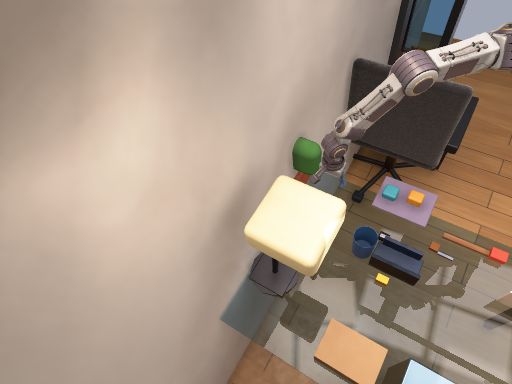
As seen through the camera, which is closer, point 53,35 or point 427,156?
point 53,35

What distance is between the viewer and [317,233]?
82.7cm

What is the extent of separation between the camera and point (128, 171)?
0.62m

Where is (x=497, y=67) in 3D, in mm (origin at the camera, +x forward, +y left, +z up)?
(847, -587, 302)

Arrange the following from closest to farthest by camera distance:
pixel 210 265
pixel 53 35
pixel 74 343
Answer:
pixel 53 35
pixel 74 343
pixel 210 265

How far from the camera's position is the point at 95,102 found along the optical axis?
506 mm

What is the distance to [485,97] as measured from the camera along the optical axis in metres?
2.68

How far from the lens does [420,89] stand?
2.727ft

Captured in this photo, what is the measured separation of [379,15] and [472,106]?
0.71 m

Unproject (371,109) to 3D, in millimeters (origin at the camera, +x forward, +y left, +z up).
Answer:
(889, -294, 210)

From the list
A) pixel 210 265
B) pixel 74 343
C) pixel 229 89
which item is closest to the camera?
pixel 74 343

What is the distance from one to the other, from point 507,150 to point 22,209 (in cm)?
285.1

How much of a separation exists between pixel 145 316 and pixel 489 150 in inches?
100.03

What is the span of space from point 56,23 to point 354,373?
3.908 ft

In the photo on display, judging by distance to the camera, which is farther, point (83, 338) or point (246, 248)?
point (246, 248)

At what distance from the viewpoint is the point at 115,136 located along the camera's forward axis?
0.56 metres

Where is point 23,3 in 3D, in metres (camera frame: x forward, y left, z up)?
(0.380, 0.254, 0.206)

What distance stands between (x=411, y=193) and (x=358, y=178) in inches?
39.80

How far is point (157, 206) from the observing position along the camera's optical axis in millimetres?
734

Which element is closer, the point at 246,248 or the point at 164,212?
the point at 164,212

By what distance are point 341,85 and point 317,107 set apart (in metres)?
0.25

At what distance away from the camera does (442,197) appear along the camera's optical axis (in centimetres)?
230.4

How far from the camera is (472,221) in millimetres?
2194
